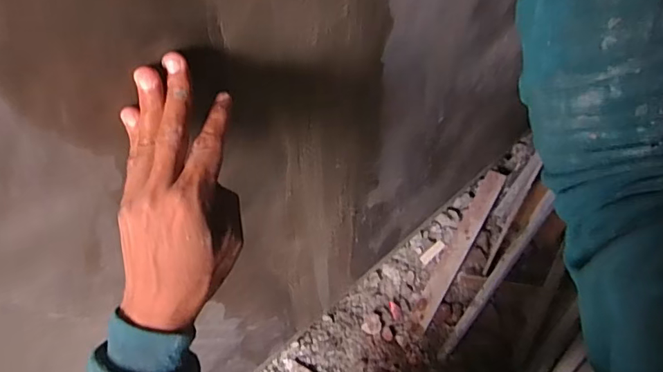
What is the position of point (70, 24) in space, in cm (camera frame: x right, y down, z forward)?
(-14.9, -9.3, 28.4)

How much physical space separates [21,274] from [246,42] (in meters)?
0.27

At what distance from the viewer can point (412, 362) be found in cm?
140.8

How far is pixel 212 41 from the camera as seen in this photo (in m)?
0.37

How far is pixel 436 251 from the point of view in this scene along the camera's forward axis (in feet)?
5.08

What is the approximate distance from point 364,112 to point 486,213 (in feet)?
3.34

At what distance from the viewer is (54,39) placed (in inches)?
11.11

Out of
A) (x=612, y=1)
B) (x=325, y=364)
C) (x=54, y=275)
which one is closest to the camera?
(x=612, y=1)

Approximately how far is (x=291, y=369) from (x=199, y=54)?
121.5 cm

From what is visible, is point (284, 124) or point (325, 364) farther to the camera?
point (325, 364)

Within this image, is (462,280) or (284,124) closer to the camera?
(284,124)

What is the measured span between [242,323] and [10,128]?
0.70m

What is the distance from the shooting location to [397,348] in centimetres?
142.6

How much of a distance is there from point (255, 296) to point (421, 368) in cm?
71.3

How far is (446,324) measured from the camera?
4.750ft

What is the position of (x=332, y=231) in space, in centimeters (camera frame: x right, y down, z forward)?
(0.2, 8.3, 90.8)

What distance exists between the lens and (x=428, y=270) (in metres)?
1.53

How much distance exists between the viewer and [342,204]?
85.6cm

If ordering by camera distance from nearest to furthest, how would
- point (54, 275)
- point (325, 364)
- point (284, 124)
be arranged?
point (54, 275) → point (284, 124) → point (325, 364)

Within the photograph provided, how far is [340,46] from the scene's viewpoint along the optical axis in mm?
497

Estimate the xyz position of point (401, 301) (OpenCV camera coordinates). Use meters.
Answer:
(0.211, 0.348, 1.485)

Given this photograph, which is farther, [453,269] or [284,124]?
[453,269]

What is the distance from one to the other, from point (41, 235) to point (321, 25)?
0.965 ft
